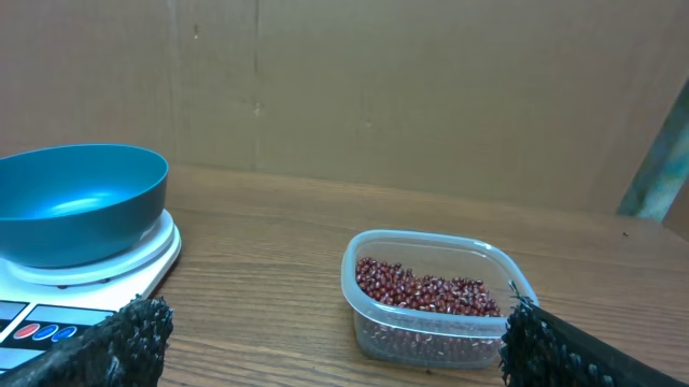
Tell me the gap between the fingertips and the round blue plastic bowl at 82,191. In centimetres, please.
About 43.1cm straight-line.
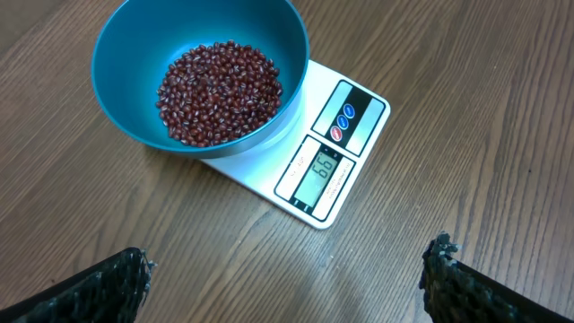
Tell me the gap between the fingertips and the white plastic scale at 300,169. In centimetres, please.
About 18.4cm straight-line.
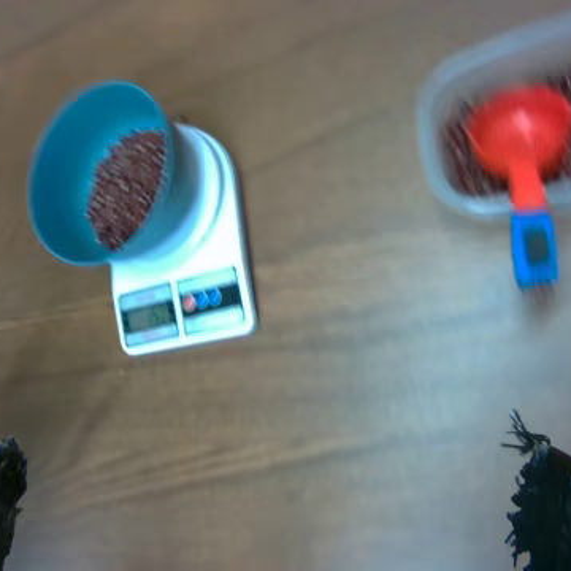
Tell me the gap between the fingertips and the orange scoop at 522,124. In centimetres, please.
About 34.7cm straight-line.
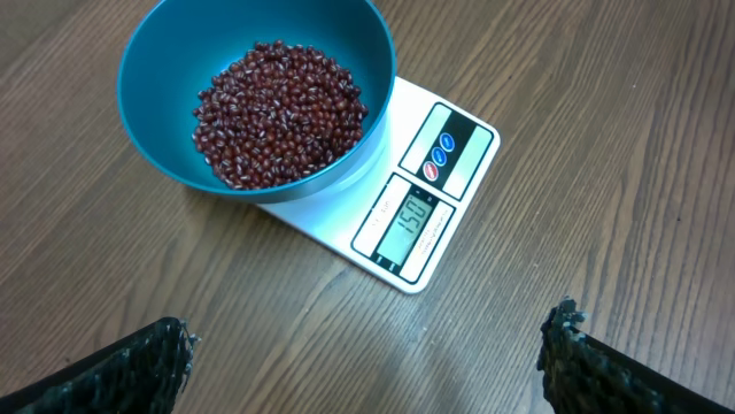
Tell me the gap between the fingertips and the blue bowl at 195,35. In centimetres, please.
About 26.1cm straight-line.
